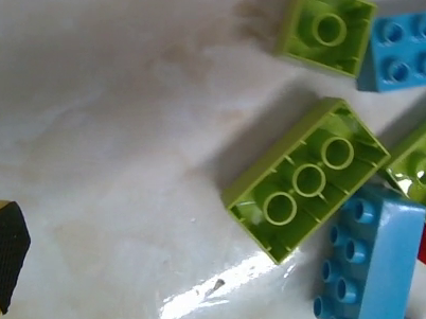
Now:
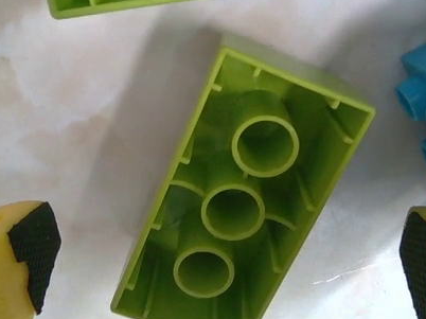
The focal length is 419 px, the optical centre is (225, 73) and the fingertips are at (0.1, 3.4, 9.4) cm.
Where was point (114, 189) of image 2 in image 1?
[227, 155]
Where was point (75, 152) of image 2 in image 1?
[218, 125]
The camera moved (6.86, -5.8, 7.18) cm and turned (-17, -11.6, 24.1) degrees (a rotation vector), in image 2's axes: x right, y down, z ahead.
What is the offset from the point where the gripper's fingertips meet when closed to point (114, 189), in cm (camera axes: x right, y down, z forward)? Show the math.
Match in image 1: (227, 155)
Lens distortion: small
Without the rotation = (227, 155) rotated by (17, 11.6, -24.1) degrees = (319, 7)
Disparity in x = 319 - 114 = 205 px
Pixels from centre = 319 - 225 = 94 px
Depth = (focal length * move right - pixels from centre * move ahead) / disparity = (419 * 6.86 - 94 * 7.18) / 205 = (2874.34 - 674.92) / 205 = 2199.42 / 205 = 10.7 cm
Right of the camera = (x - centre x) * depth / focal length = (114 - 225) * 10.7 / 419 = -2.8 cm
Down from the camera = (y - centre y) * depth / focal length = (189 - 73) * 10.7 / 419 = 3.0 cm
From the fingertips = (right, down, depth) - fingertips = (-2.8, 3.0, 10.7) - (0.1, 3.4, 9.4) = (-2.9, -0.4, 1.3) cm
Between the fingers? maybe
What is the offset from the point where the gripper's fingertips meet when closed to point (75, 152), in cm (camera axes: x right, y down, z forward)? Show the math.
Match in image 1: (218, 125)
Lens distortion: small
Without the rotation = (218, 125) rotated by (17, 11.6, -24.1) degrees = (298, -17)
Disparity in x = 298 - 75 = 223 px
Pixels from centre = 298 - 225 = 73 px
Depth = (focal length * move right - pixels from centre * move ahead) / disparity = (419 * 6.86 - 73 * 7.18) / 223 = (2874.34 - 524.14) / 223 = 2350.2 / 223 = 10.5 cm
Right of the camera = (x - centre x) * depth / focal length = (75 - 225) * 10.5 / 419 = -3.8 cm
Down from the camera = (y - centre y) * depth / focal length = (152 - 73) * 10.5 / 419 = 2.0 cm
From the fingertips = (right, down, depth) - fingertips = (-3.8, 2.0, 10.5) - (0.1, 3.4, 9.4) = (-3.9, -1.4, 1.1) cm
Between the fingers? no
